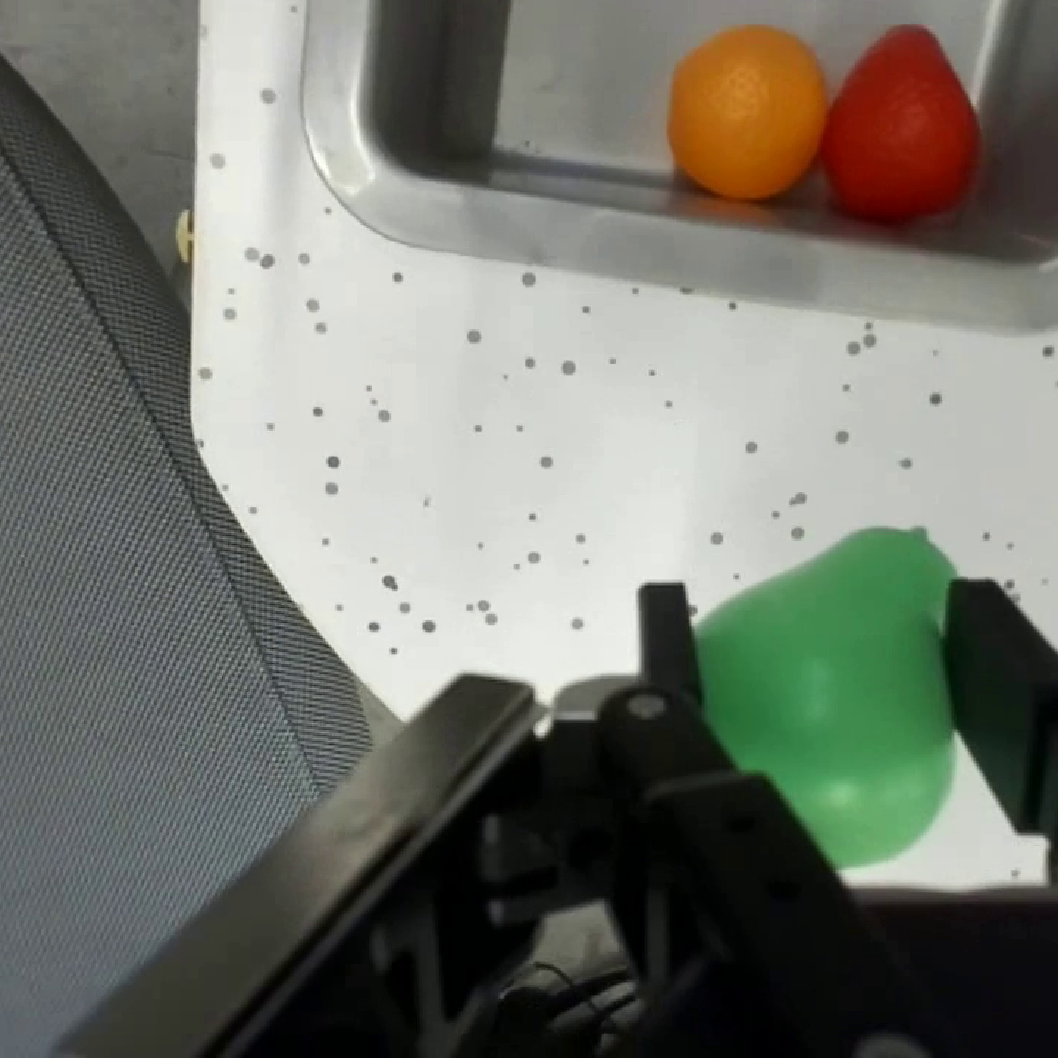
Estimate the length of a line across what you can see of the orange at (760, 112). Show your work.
Real span ≈ 3.6 cm
Endpoints: (669, 112), (826, 112)
Span in the image = 826 − 669 = 157 px
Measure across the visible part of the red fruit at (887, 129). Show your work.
Real span ≈ 3.4 cm
Endpoints: (822, 151), (971, 101)
Span in the image = √((971 − 822)² + (151 − 101)²) = 157 px
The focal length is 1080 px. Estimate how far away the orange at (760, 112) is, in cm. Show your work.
Distance = focal length × real span ÷ span in the image = 1080 × 3.6 ÷ 157 = 24.8 cm
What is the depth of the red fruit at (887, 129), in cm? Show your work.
Distance = focal length × real span ÷ span in the image = 1080 × 3.4 ÷ 157 = 23.4 cm
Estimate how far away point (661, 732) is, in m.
0.119
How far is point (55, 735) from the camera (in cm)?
37.4
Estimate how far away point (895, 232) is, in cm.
24.4
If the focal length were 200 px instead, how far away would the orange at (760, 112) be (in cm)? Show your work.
Distance = focal length × real span ÷ span in the image = 200 × 3.6 ÷ 157 = 4.6 cm
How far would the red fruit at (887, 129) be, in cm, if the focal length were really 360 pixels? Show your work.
Distance = focal length × real span ÷ span in the image = 360 × 3.4 ÷ 157 = 7.8 cm
